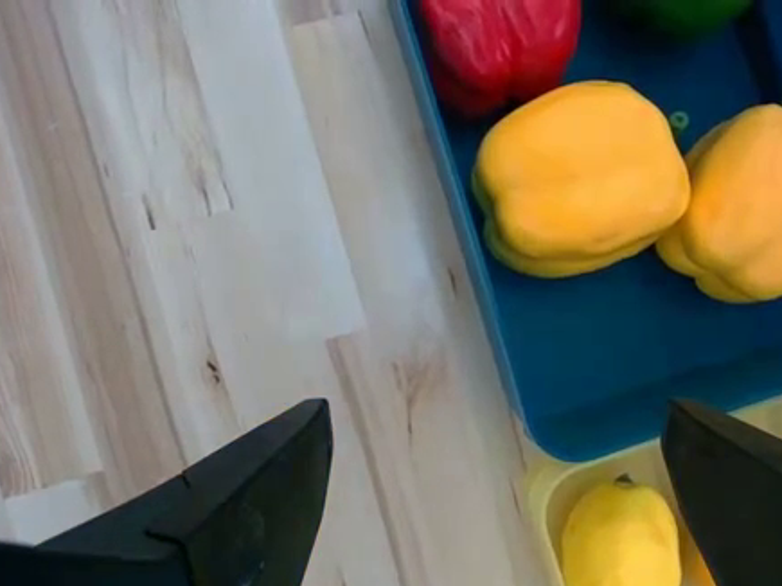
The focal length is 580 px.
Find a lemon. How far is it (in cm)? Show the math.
Position in the image: (621, 558)
Opposite edges: (559, 563), (681, 552)
Size in the image = √((681 - 559)² + (563 - 552)²) = 122 px
Physical size ≈ 5.1 cm
Depth = focal length × physical size / size in the image = 580 × 5.1 / 122 = 24.2 cm
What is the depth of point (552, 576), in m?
0.272
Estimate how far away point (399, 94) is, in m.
0.281
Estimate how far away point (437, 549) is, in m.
0.272
